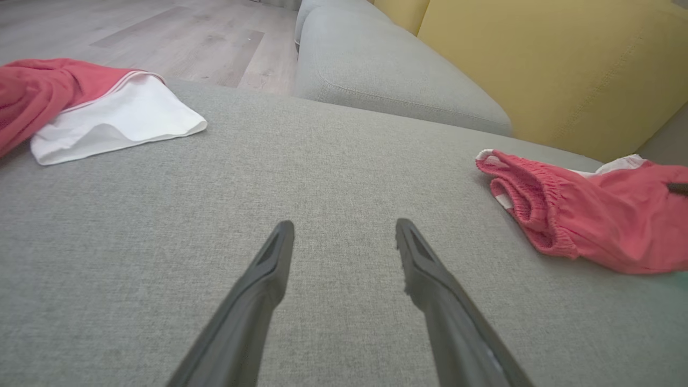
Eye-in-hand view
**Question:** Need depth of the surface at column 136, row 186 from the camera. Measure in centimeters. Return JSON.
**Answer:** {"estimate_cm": 18.5}

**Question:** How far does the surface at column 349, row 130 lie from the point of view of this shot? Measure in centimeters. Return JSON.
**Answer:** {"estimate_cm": 31.6}

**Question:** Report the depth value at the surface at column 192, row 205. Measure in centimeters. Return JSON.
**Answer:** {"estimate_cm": 18.4}

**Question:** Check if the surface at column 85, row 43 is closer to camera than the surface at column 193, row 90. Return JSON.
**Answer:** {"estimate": false}

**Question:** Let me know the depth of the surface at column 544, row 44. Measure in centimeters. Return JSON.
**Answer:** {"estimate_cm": 68.1}

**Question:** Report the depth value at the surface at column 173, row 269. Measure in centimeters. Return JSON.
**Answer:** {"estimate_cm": 15.1}

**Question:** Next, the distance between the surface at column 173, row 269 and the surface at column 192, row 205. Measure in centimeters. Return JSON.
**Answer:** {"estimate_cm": 5.0}

